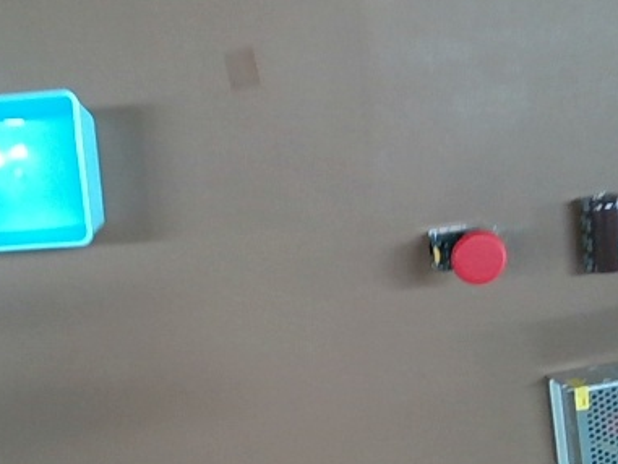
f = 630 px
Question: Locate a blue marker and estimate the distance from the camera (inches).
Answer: The camera can't see the blue marker from here.

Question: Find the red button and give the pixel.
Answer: (469, 255)

